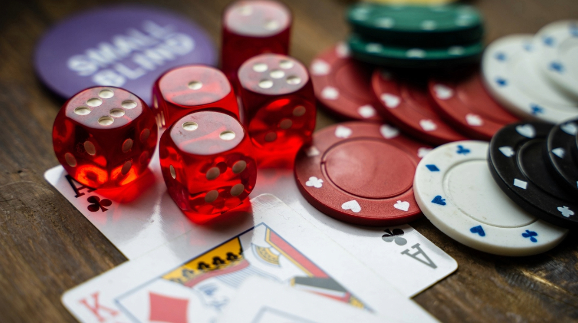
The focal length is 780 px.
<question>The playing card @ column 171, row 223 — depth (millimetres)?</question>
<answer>The range from the camera to the playing card @ column 171, row 223 is 189mm.</answer>
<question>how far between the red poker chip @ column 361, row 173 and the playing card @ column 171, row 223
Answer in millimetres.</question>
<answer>The red poker chip @ column 361, row 173 and the playing card @ column 171, row 223 sit about 50mm from each other.</answer>
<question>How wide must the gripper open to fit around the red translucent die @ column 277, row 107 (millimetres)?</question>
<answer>Measured across, the red translucent die @ column 277, row 107 comes to 18mm.</answer>
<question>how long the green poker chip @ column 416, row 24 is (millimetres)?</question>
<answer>Measured end to end, the green poker chip @ column 416, row 24 is approximately 40mm.</answer>
